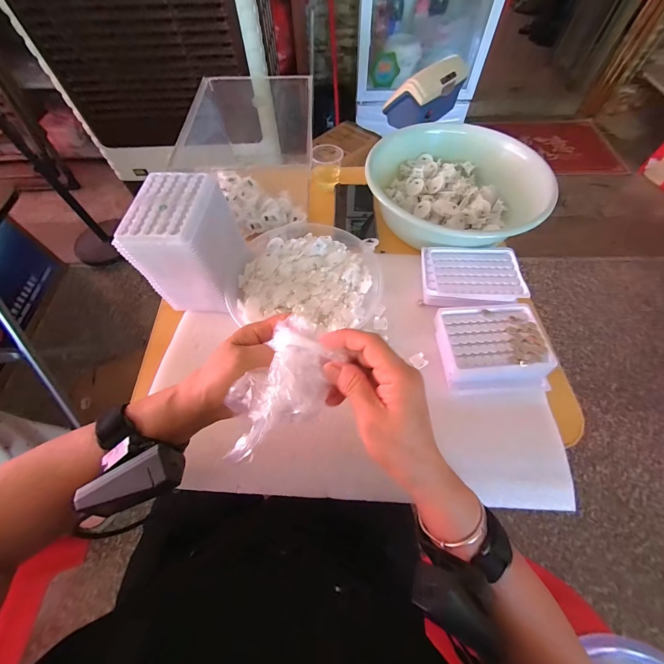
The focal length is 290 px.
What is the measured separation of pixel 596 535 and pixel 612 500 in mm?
137

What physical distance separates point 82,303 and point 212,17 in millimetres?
1186

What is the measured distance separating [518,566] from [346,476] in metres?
0.17

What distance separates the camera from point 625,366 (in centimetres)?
118.4

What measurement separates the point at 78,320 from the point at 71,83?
85.2 centimetres

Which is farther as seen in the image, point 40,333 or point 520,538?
point 40,333

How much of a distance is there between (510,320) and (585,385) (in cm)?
109.8

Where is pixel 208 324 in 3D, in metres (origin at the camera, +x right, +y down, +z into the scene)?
(-0.189, -0.011, 0.445)

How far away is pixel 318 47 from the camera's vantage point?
5.366 feet

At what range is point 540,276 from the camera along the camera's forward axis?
4.627 ft

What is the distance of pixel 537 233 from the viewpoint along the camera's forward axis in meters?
1.91

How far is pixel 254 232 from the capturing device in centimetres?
52.5

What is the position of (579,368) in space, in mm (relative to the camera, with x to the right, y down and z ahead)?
(1006, 148, 1181)

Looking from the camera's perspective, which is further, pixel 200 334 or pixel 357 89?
pixel 357 89

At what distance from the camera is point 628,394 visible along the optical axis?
3.717 ft

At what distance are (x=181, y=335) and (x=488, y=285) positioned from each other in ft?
1.48

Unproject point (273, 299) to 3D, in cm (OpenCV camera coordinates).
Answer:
(-9.0, -4.9, 44.2)

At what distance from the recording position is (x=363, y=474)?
329 millimetres

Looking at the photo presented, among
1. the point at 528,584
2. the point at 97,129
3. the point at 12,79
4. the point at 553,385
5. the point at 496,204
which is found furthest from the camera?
the point at 12,79

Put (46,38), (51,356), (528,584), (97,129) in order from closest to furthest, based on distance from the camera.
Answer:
(528,584) → (46,38) → (97,129) → (51,356)

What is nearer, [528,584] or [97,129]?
[528,584]

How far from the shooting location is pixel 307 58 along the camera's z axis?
135.9 cm

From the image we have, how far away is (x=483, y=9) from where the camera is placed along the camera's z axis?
127.8 centimetres
